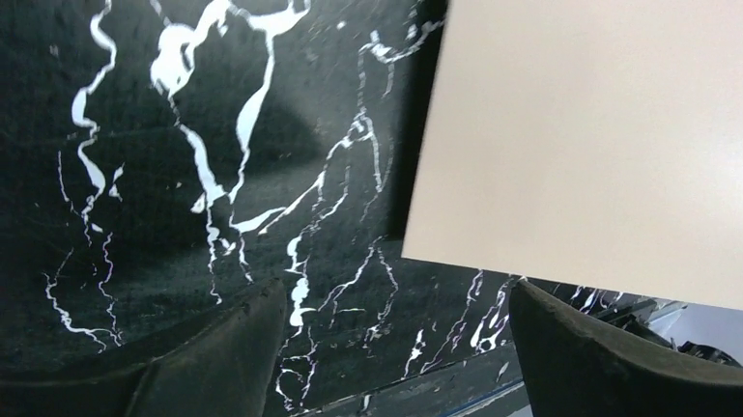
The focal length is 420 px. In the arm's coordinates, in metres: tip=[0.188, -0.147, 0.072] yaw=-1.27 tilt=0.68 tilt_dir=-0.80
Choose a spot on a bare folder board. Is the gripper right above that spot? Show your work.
Bare folder board: at (618, 168)
Spot straight below the gripper: (324, 218)
Gap right in the picture ≈ 0.113 m
Gap up in the picture ≈ 0.020 m
Picture right, in the arm's axes = (cos(yaw), sin(yaw)) = (cos(-1.27), sin(-1.27)) = (0.296, -0.955)
Picture up, in the arm's axes = (-sin(yaw), cos(yaw)) = (0.955, 0.296)
Move = gap right × picture right + gap up × picture up = 0.113 × (0.296, -0.955) + 0.020 × (0.955, 0.296) = (0.053, -0.102) m
New position = tip + move = (0.188, -0.147) + (0.053, -0.102) = (0.241, -0.249) m
Length of the move = √(0.053² + (-0.102)²) = 0.115 m
Lined up (within 0.02 m)? 0.115 ≥ 0.02, so no
